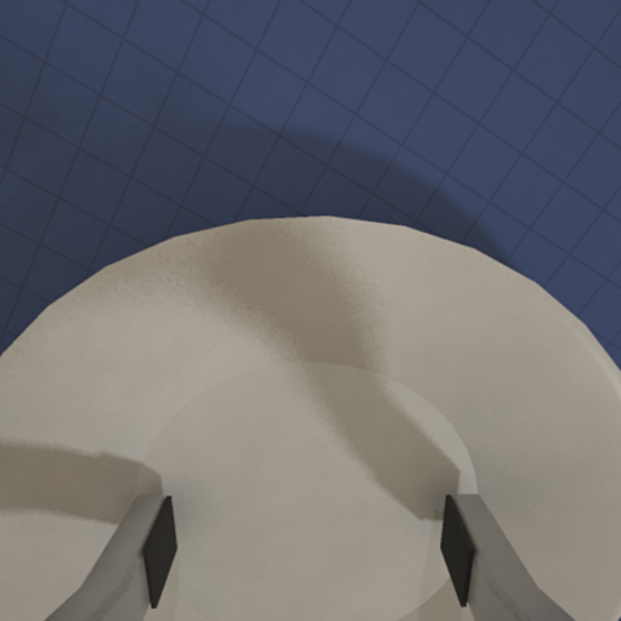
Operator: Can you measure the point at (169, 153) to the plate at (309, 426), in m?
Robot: Roughly 0.078m.
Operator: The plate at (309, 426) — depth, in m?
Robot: Roughly 0.118m.
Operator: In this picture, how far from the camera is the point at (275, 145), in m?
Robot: Roughly 0.100m.
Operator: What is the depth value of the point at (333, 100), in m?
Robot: Roughly 0.098m.
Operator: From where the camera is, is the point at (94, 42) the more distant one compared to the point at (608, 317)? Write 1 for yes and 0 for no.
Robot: 0
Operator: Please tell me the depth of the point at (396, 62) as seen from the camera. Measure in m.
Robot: Roughly 0.096m.
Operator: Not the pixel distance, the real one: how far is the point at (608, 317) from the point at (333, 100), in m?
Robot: Roughly 0.091m.
